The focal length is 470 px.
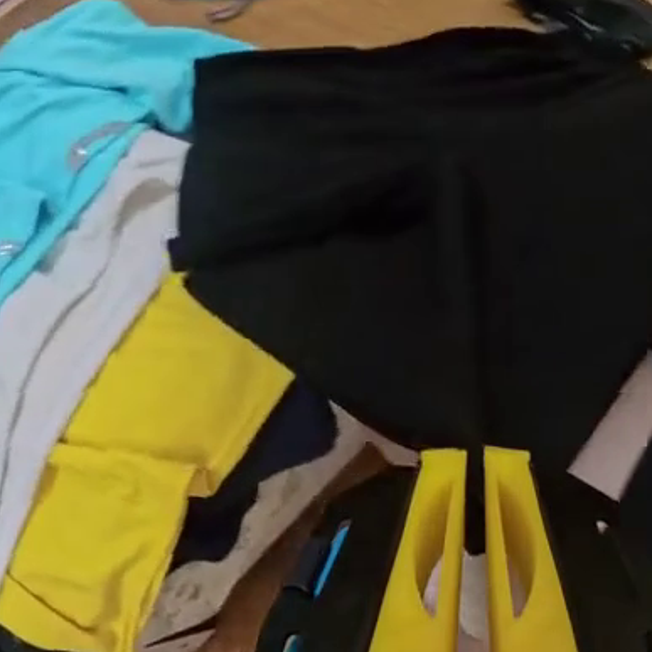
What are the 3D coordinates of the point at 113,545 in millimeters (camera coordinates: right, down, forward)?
(-200, 174, 384)

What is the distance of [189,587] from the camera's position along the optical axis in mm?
563

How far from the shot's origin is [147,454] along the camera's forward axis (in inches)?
15.63

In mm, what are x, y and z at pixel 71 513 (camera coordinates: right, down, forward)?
(-237, 144, 386)

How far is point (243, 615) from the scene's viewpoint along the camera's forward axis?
35.90 inches

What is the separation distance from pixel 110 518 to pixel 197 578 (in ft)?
0.80

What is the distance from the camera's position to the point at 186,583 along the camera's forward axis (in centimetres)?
54.5

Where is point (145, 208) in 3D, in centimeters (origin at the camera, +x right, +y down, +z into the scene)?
(-18.6, -12.3, 48.6)

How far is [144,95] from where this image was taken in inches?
22.51

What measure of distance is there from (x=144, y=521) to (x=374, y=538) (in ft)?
1.19

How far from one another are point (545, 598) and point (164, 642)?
0.89 m

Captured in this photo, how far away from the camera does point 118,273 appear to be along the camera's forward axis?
0.46 meters

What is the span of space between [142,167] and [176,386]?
25.2cm

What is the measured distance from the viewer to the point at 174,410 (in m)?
0.41

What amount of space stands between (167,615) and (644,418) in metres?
0.61

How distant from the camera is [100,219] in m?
0.48

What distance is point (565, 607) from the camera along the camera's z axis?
0.201 feet
